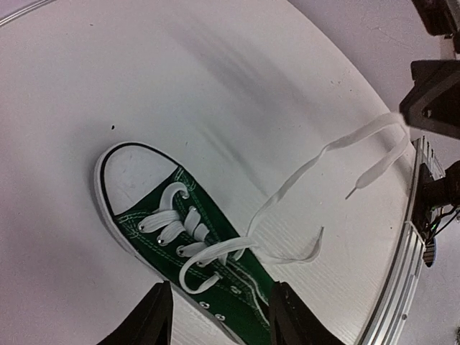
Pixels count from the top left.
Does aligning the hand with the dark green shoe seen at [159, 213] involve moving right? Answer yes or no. No.
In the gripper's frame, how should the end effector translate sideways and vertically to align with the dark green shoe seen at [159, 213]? Left by 5.0 centimetres; down by 2.2 centimetres.
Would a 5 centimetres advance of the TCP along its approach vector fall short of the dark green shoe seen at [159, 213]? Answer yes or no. Yes.
